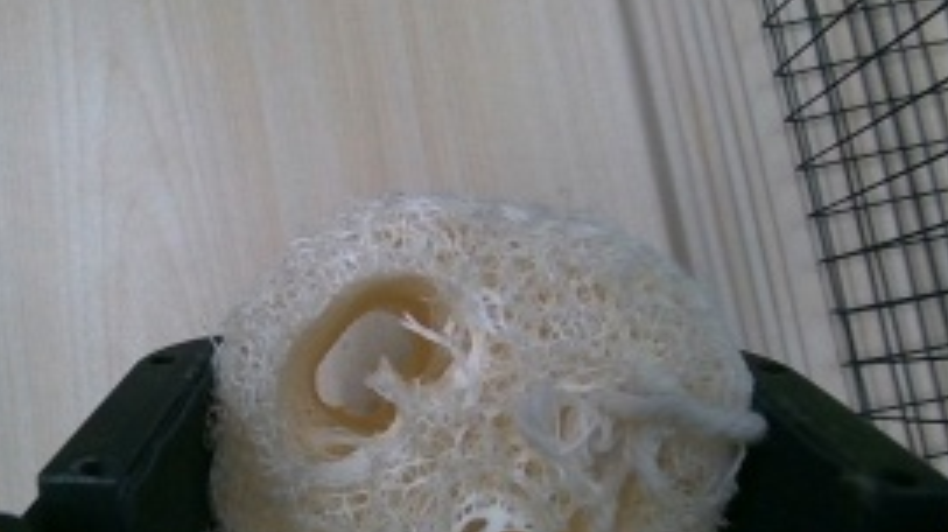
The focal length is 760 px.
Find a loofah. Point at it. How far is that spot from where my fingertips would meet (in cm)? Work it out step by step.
Where the fingertips would meet: pixel (440, 376), depth ≈ 11.2 cm
Loofah: pixel (487, 425), depth ≈ 6.9 cm
Ahead = object depth - fingertip depth = 6.9 - 11.2 = -4.3 cm
Right of the fingertips ≈ 0.1 cm
Down from the fingertips ≈ 0.2 cm
Total distance = sqrt(ahead^2 + right^2 + down^2) = sqrt((-4.3)^2 + 0.1^2 + 0.2^2) = 4.3 cm
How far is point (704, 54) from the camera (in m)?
0.206
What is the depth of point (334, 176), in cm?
20.5
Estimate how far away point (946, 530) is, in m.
0.064
